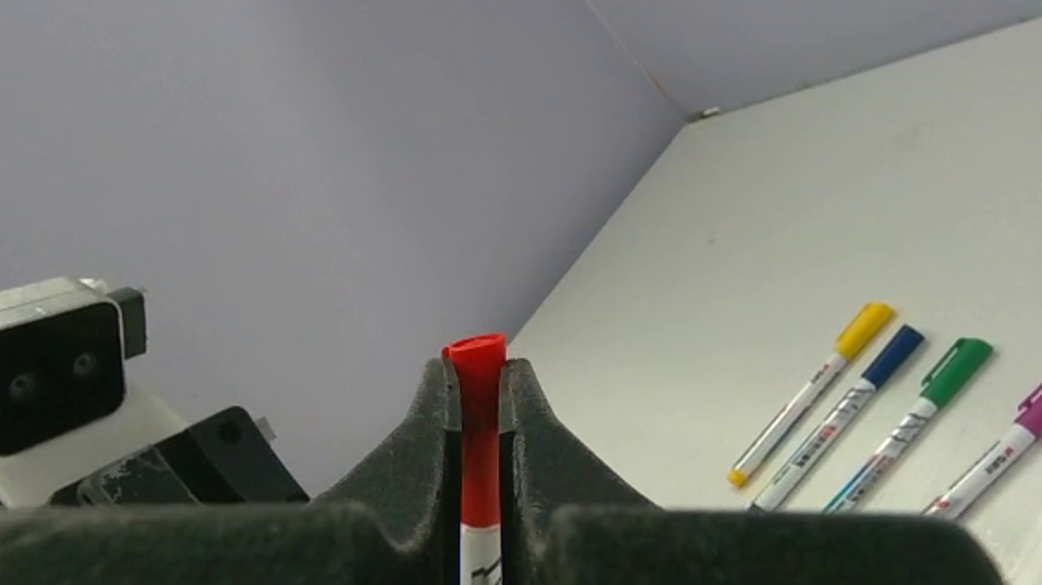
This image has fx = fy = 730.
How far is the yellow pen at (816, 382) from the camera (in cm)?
43.5
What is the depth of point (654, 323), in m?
0.634
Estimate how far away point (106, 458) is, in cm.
22.2
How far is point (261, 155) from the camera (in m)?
0.756
